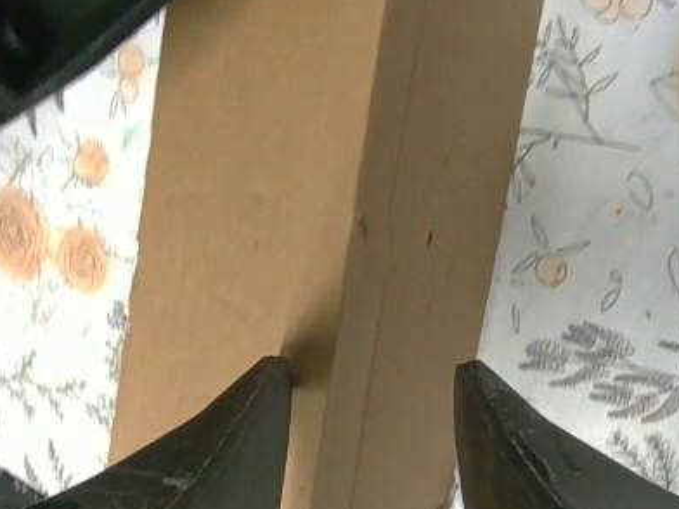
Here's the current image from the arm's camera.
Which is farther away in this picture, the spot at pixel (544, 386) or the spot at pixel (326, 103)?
The spot at pixel (544, 386).
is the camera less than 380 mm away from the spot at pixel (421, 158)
Yes.
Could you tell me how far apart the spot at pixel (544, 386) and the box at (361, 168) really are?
~114 mm.
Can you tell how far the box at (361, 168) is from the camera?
~141 mm.
